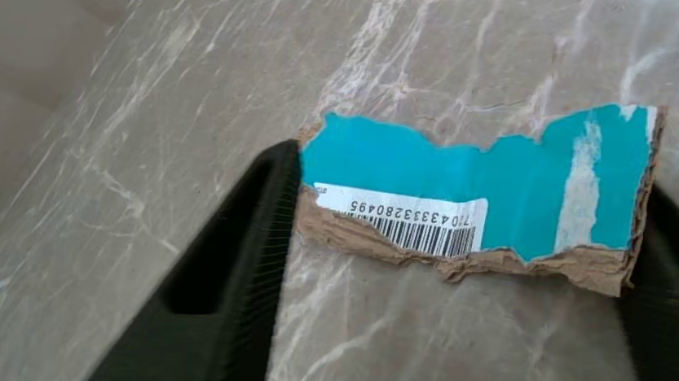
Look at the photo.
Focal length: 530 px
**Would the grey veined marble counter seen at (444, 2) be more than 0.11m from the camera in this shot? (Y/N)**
Y.

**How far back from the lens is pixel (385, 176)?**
0.168m.

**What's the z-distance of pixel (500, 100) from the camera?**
0.166m.

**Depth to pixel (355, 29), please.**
0.236m.

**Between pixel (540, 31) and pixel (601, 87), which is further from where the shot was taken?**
Pixel (540, 31).

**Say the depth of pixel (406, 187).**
0.161m.

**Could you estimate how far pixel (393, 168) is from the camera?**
0.168m.

